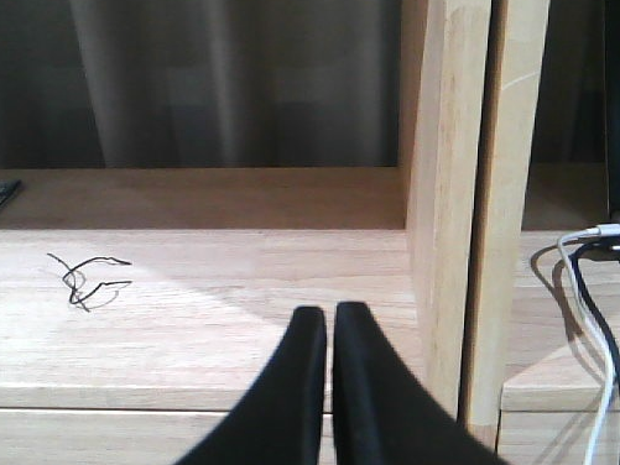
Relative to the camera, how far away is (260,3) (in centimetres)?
59.8

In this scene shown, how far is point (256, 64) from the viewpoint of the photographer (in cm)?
63.1

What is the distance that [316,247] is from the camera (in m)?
0.46

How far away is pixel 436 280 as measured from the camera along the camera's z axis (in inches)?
11.67

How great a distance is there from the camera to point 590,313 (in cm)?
36.1

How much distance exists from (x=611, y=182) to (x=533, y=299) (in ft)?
0.45

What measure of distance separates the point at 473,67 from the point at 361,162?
0.41 metres

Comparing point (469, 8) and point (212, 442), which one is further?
point (469, 8)

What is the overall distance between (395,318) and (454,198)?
129 mm

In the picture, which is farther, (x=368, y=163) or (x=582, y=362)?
(x=368, y=163)

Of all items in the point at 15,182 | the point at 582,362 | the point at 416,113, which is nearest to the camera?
the point at 582,362

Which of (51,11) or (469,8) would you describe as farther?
(51,11)

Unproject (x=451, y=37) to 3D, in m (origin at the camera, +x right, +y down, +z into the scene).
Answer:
(0.057, -0.079, 0.242)

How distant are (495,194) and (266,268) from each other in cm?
20.5

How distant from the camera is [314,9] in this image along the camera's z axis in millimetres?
597

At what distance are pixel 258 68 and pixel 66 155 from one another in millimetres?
245

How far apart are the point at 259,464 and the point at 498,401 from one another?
0.988 ft

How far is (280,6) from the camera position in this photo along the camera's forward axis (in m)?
0.60

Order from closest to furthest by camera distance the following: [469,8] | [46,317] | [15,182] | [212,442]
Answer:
[212,442] < [469,8] < [46,317] < [15,182]

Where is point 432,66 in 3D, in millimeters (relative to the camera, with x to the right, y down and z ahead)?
(58, -79, 283)

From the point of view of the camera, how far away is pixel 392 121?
636 millimetres

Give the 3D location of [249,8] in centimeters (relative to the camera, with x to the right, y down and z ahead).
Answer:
(-6.1, -22.4, 60.1)

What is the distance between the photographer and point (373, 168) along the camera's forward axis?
1.950 feet
